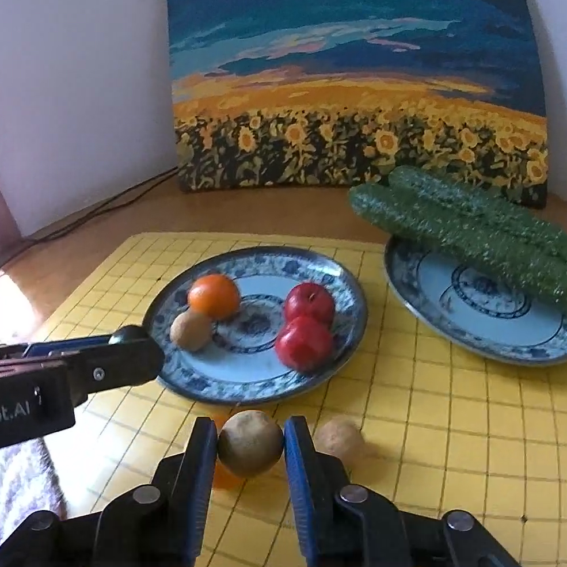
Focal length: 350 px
Using column numbers that increase to the right, is the column of the orange located at (214, 296) the bigger number compared with the sunflower painting?
[a] yes
[b] no
Answer: b
Scanning the image column by column from left to right, which do you reach first, the sunflower painting or the small brown fruit located at (192, 330)?
[a] the sunflower painting
[b] the small brown fruit
Answer: b
If the brown round fruit located at (250, 446) gets picked up only if it is not farther from the camera than the orange located at (214, 296), does the brown round fruit located at (250, 446) get picked up?
[a] yes
[b] no
Answer: a
For which would a laser rangefinder at the camera measure a shorter light flight time: the orange located at (214, 296) or the sunflower painting?
[a] the orange
[b] the sunflower painting
Answer: a
Suppose you stand behind the camera facing the same way. Which shoulder, left or right, is the small brown fruit located at (192, 330) closer to?
[a] left
[b] right
Answer: a
With +z pointing forward from the camera, does the small brown fruit located at (192, 330) have the lesser z coordinate compared with the sunflower painting?
[a] yes
[b] no
Answer: a
